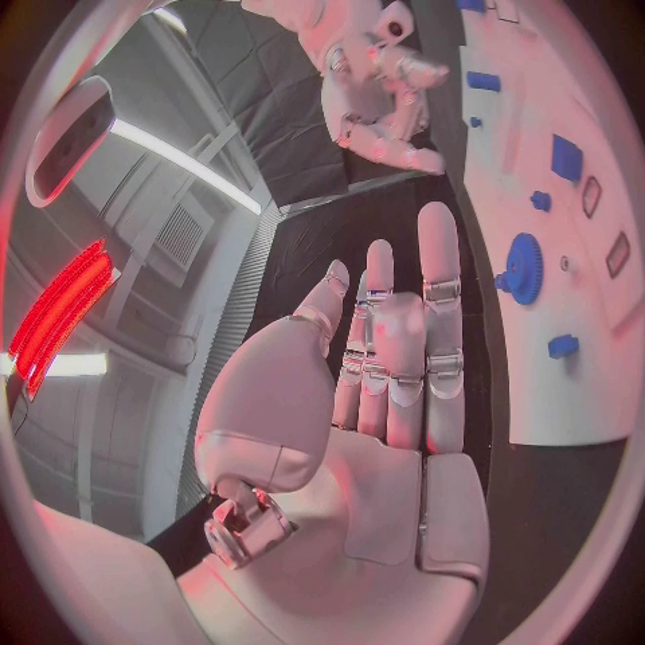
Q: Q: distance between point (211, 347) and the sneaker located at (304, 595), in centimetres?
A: I'd need a view that shows the sneaker, and this one doesn't.
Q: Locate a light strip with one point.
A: (184, 161)
